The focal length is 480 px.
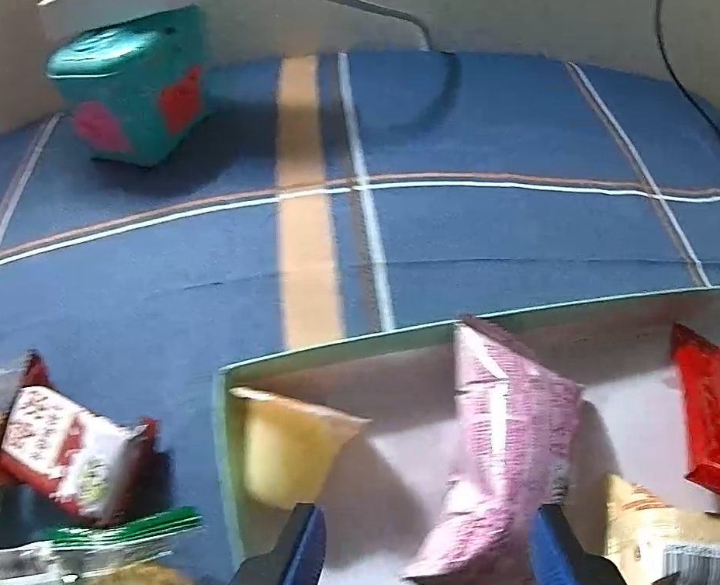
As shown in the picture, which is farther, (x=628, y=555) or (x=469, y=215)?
(x=469, y=215)

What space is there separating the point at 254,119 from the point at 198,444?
0.682 feet

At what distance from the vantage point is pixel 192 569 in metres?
0.153

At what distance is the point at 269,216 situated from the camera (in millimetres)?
245

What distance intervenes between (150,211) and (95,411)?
0.116 meters

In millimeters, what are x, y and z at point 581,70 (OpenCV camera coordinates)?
(184, -209, 362)

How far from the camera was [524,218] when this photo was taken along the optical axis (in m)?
0.251

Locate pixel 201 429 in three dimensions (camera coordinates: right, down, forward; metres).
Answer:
(-0.067, 0.053, 0.184)

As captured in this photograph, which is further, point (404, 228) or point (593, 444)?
point (404, 228)

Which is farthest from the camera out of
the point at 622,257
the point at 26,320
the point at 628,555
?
the point at 622,257

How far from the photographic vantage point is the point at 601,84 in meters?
0.352

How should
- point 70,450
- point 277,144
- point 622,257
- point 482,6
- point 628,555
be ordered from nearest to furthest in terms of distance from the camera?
point 628,555
point 70,450
point 622,257
point 277,144
point 482,6

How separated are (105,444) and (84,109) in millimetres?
198

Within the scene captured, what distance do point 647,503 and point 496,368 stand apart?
0.258 ft

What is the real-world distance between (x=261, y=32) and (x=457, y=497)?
343 millimetres

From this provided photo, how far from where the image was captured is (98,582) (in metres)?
0.122

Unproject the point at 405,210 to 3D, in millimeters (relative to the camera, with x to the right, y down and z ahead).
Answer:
(23, -43, 248)

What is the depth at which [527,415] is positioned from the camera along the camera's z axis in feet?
0.479

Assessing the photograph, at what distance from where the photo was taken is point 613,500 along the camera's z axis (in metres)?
0.154

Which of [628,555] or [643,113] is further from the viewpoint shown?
[643,113]

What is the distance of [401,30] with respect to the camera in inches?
13.38

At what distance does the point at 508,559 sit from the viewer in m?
0.122

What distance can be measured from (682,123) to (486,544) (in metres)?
0.401
